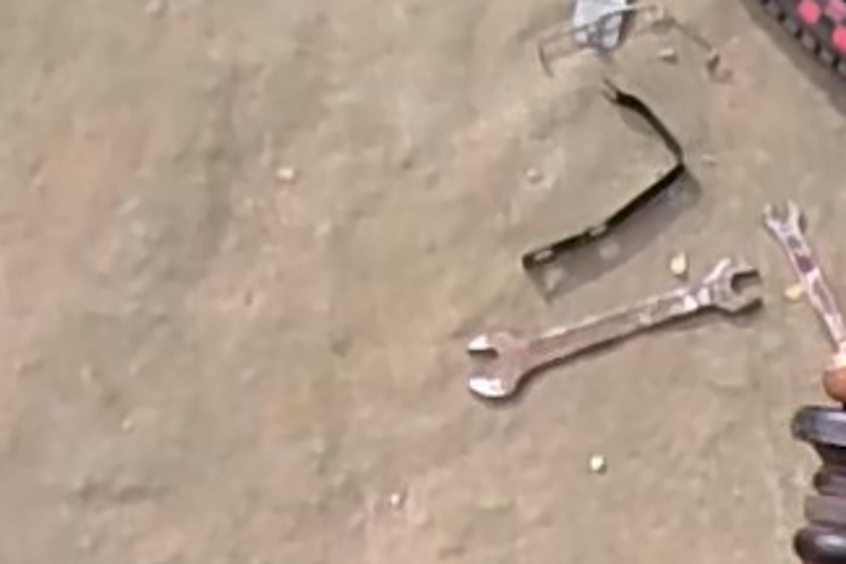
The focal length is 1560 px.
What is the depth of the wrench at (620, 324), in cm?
77.7
